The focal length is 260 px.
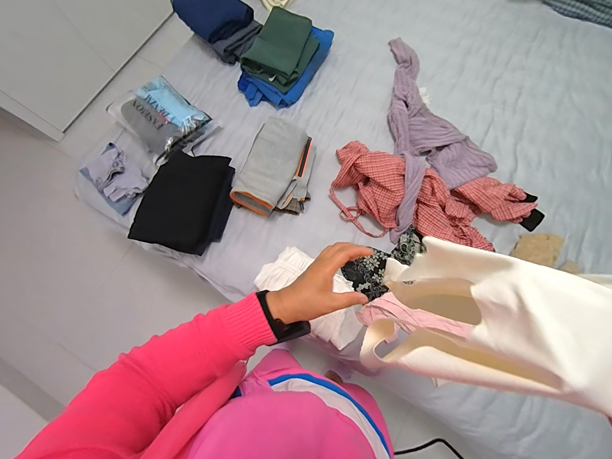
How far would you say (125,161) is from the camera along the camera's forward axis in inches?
34.52

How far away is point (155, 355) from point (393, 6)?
142.5 cm

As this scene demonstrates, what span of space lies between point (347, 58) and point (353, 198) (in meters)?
0.592

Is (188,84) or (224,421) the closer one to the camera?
(224,421)

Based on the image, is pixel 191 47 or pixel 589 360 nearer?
pixel 589 360

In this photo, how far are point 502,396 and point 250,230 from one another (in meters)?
0.831

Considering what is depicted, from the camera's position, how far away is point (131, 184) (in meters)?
0.830

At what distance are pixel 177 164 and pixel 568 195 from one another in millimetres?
1207

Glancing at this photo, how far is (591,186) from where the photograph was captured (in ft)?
2.719

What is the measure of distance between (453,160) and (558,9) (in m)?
0.859

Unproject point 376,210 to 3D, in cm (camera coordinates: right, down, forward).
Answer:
(20.8, -5.7, 77.3)

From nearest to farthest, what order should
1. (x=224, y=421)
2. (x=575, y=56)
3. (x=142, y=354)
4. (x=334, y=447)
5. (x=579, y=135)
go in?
1. (x=224, y=421)
2. (x=334, y=447)
3. (x=142, y=354)
4. (x=579, y=135)
5. (x=575, y=56)

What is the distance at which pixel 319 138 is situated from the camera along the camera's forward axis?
2.976 ft

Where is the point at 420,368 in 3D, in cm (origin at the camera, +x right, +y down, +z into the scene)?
(10.1, 12.3, 23.2)

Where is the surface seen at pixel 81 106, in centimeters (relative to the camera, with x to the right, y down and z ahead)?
(-132.3, -72.6, 154.9)

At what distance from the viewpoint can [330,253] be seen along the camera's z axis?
0.368 m

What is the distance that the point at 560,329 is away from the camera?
0.148 metres

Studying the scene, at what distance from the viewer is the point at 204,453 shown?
20.9 cm

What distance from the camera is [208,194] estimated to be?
2.542ft

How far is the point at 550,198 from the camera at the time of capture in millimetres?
818

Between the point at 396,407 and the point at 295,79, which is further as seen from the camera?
the point at 396,407

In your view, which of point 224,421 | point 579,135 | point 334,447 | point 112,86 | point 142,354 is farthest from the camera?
point 112,86

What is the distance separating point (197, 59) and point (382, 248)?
1012 mm
